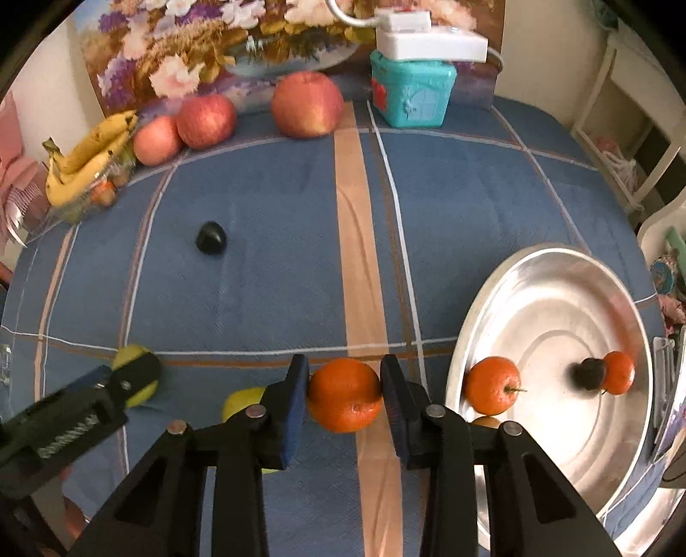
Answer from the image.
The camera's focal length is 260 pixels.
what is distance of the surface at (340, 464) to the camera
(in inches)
5.4in
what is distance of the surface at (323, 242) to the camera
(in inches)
7.5in
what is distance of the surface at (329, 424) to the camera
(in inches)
4.2in
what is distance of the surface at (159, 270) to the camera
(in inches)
7.6in
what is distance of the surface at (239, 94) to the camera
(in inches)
10.0in
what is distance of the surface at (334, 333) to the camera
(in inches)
6.6in
